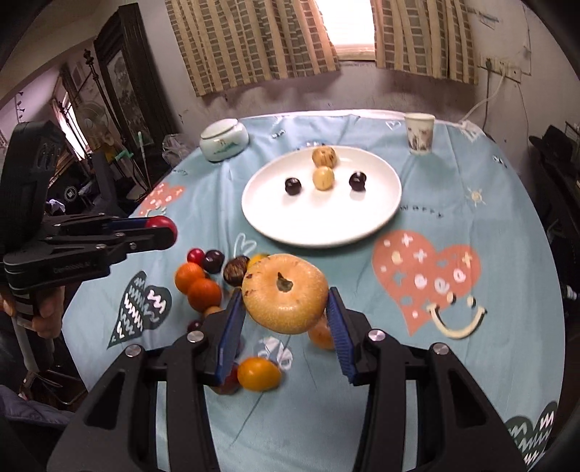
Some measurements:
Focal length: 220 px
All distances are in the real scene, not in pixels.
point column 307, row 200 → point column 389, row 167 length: 5.9 inches
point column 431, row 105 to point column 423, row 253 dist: 38.7 inches
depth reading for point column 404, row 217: 11.6 inches
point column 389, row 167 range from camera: 13.0 inches
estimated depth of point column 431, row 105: 30.1 inches
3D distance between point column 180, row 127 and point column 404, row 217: 69.0 inches
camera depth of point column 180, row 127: 57.3 inches
